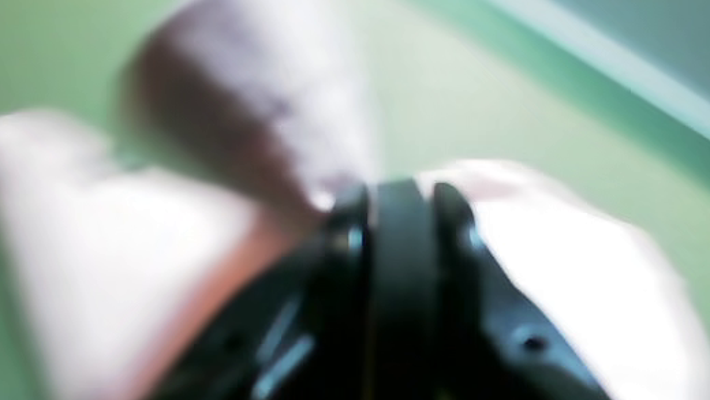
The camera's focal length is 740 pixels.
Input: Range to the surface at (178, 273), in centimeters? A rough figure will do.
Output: 36cm
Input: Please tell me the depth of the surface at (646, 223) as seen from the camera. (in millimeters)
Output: 534mm
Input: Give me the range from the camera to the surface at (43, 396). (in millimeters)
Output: 301mm
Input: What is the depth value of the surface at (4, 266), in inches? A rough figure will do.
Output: 13in
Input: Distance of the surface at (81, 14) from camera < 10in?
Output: no
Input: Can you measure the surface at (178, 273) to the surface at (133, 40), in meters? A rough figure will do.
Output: 0.16m
